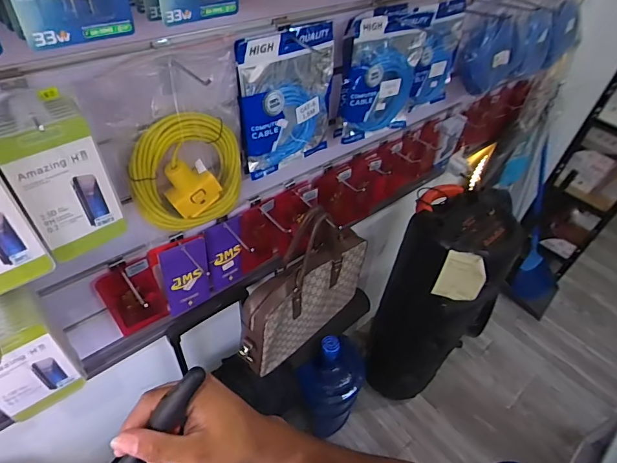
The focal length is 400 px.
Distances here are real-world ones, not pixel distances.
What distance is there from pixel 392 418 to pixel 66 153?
1426 mm

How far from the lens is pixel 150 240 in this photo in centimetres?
62.5

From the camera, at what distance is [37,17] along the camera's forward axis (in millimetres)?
302

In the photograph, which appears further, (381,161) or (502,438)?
(502,438)

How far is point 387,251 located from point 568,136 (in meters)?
0.660

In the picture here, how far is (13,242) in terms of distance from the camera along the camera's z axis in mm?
412

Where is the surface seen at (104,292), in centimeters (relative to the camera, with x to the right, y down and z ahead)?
(-33.2, 10.0, 64.9)

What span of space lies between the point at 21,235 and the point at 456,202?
95.2 cm

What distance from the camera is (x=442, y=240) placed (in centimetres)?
98.2

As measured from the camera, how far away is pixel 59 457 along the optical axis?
836 mm

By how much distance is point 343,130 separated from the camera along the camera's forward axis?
75.4 centimetres

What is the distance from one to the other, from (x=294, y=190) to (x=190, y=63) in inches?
14.16

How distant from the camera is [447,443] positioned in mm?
1413

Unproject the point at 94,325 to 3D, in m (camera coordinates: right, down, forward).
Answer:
(-0.361, 0.159, 0.673)

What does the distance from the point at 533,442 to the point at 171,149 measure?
1.608m

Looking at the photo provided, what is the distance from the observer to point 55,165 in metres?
0.415

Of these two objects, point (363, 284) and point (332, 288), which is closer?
point (332, 288)

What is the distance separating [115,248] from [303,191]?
1.194ft

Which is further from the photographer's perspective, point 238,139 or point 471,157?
point 471,157

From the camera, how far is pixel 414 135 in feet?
3.253

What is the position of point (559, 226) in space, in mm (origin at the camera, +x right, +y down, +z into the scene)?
(1298, -25, 2064)

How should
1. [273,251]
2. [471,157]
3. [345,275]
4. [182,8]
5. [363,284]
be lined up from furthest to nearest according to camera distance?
[363,284] > [471,157] > [345,275] > [273,251] > [182,8]

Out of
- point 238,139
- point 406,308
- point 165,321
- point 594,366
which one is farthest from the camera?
point 594,366
